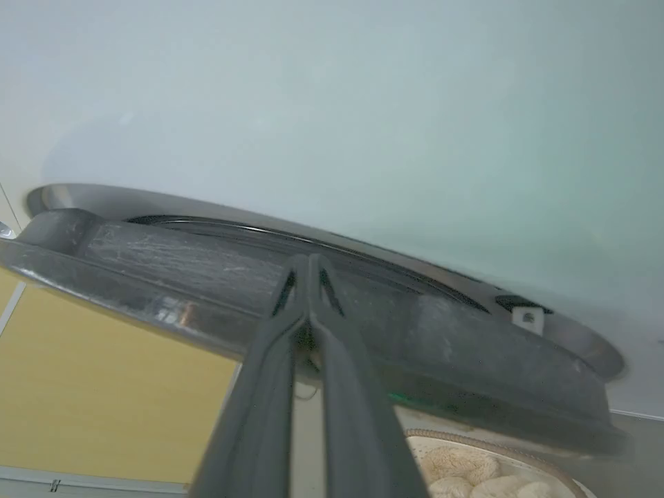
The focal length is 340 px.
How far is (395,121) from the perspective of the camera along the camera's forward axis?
0.068 metres

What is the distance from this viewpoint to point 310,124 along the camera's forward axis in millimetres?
75

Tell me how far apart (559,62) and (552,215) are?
1.63 inches

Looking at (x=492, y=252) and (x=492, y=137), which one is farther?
(x=492, y=252)

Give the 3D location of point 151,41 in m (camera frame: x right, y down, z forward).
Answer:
(-0.036, -0.041, 0.063)

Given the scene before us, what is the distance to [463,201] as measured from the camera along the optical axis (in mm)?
86

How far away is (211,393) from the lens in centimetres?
104.2

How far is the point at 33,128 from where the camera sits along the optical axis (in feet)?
0.354

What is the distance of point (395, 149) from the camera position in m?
0.075

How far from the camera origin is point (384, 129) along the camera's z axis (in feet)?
0.232

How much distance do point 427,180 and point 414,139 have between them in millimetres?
14

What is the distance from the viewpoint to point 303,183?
0.321ft

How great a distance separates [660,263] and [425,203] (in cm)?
5.8

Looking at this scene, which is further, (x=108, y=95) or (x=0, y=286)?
(x=0, y=286)

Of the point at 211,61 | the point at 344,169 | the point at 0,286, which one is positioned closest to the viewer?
the point at 211,61

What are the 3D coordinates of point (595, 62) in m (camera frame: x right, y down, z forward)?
(0.037, -0.026, 0.049)

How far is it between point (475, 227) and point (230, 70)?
2.85 inches

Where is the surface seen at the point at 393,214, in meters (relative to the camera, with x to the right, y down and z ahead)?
(0.018, -0.010, 0.101)

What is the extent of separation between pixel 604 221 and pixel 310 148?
68 millimetres

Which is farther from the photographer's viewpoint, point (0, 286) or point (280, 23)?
point (0, 286)

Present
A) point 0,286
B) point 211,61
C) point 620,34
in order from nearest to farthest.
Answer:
1. point 620,34
2. point 211,61
3. point 0,286

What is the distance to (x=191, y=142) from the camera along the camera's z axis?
0.304 ft

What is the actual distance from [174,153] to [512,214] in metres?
0.096
